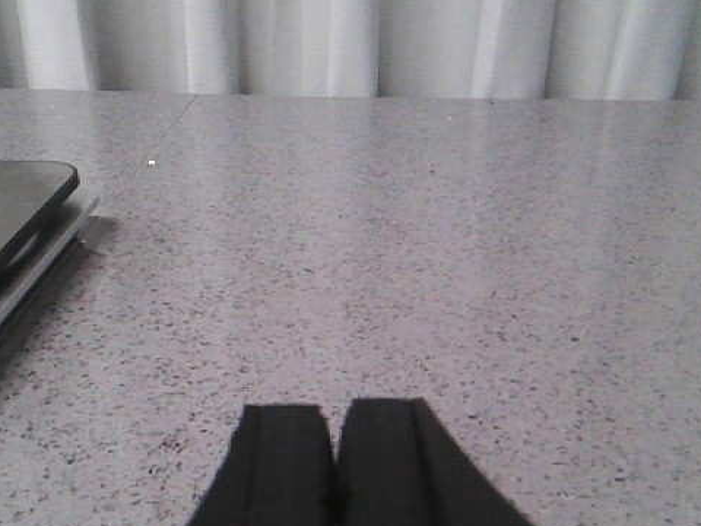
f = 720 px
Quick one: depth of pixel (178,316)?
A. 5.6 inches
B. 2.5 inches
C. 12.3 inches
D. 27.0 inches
C.
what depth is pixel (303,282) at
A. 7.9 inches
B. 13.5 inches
B.
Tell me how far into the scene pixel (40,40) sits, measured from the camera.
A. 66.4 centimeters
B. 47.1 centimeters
A.
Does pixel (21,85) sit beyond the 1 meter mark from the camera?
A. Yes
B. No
B.
